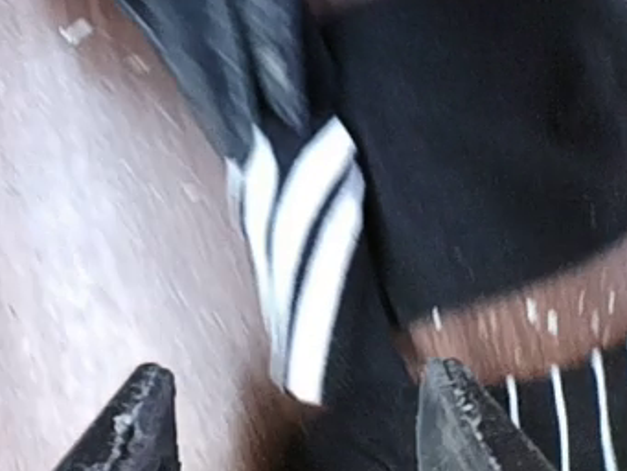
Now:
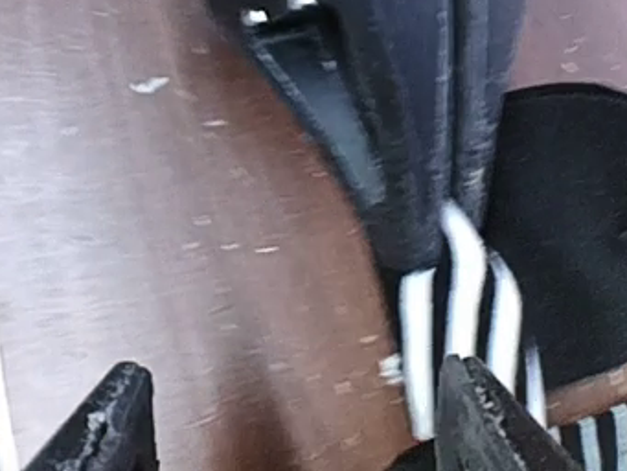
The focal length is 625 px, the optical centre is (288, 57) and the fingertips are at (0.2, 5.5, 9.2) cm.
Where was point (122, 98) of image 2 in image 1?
[52, 46]
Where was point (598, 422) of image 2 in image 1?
[562, 370]
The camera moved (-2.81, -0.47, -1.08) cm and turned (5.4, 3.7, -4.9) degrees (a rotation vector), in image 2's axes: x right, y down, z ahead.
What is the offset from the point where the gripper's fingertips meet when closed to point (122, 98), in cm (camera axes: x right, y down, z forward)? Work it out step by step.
Match in image 1: (52, 46)
Lens distortion: small
Corrected for the turn = (52, 46) rotated by (-5.4, -3.7, 4.9) degrees = (4, 83)
Shift in x = 4 - 122 = -118 px
Pixels from centre = 4 - 288 = -284 px
Depth = (focal length * move right - pixels from centre * move ahead) / shift = (625 * (-2.81) - (-284) * (-1.08)) / (-118) = (-1756.25 - 306.72) / (-118) = -2062.97 / (-118) = 17.5 cm
Right of the camera ~ -4.8 cm
Down from the camera ~ 1.2 cm
From the fingertips = (right, down, depth) - fingertips = (-4.8, 1.2, 17.5) - (0.2, 5.5, 9.2) = (-5.0, -4.3, 8.3) cm
Is that point where the fingertips would close? no
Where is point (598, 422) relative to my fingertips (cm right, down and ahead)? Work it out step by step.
Match in image 1: (562, 370)
Lens distortion: too large to triangulate
Estimated depth ~ 12.5 cm
Right of the camera ~ 7.8 cm
Down from the camera ~ 9.1 cm
From the fingertips = (right, down, depth) - fingertips = (7.8, 9.1, 12.5) - (0.2, 5.5, 9.2) = (7.6, 3.6, 3.3) cm
Is that point where the fingertips would close? no
